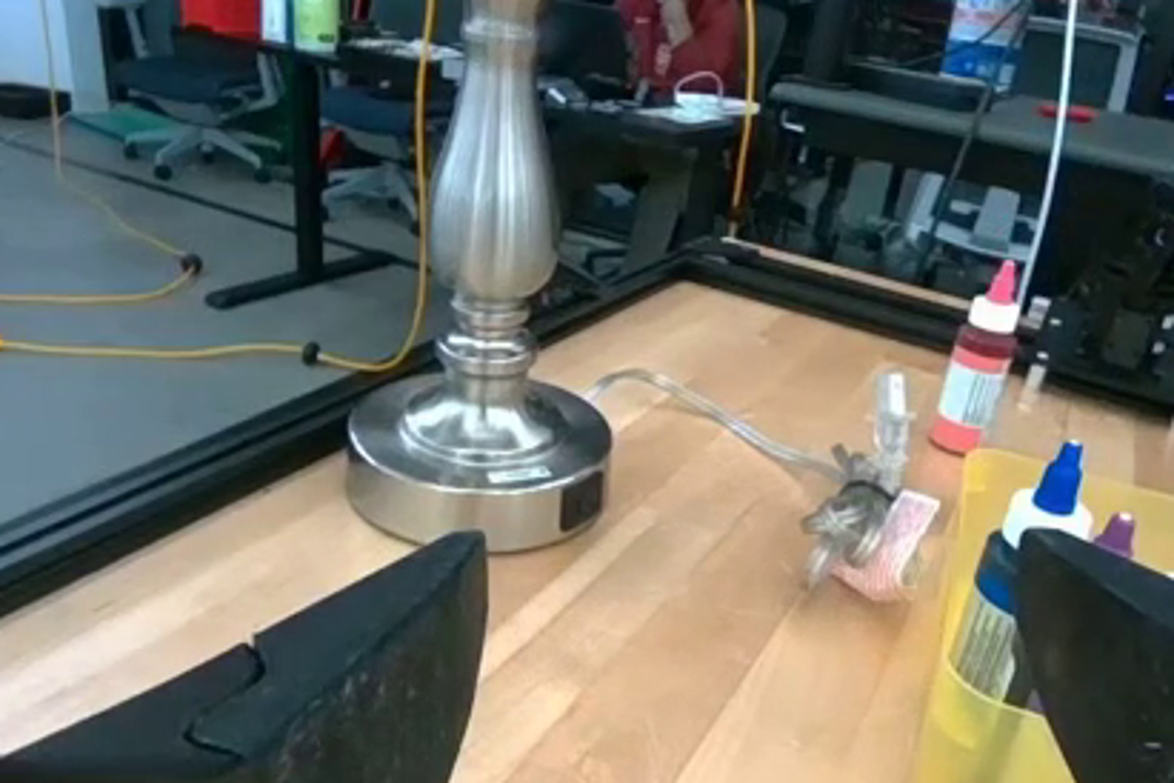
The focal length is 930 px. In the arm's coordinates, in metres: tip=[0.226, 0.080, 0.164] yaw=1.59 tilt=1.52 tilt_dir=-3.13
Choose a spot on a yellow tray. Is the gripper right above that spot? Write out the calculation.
Yellow tray: pixel (1001, 767)
Spot straight below the gripper: below the picture
Gap right in the picture ≈ 0.104 m
Gap up in the picture ≈ 0.112 m
Picture right, in the arm's axes = (cos(yaw), sin(yaw)) = (cos(1.59), sin(1.59)) = (-0.019, 1.000)
Picture up, in the arm's axes = (-sin(yaw), cos(yaw)) = (-1.000, -0.019)
Move = gap right * picture right + gap up * picture up = 0.104 * (-0.019, 1.000) + 0.112 * (-1.000, -0.019) = (-0.114, 0.102) m
Goal = tip + move = (0.226, 0.080) + (-0.114, 0.102) = (0.112, 0.182) m
Distance to move = sqrt((-0.114)^2 + 0.102^2) = 0.153 m
Lined up (within 0.02 m)? 0.153 >= 0.02, so no
